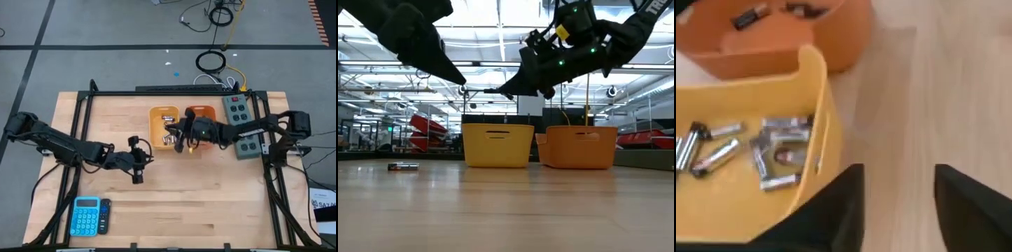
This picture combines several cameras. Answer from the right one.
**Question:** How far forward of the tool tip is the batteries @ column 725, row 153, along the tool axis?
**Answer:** 166 mm

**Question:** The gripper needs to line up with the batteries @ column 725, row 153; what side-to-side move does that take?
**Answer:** 143 mm to the left

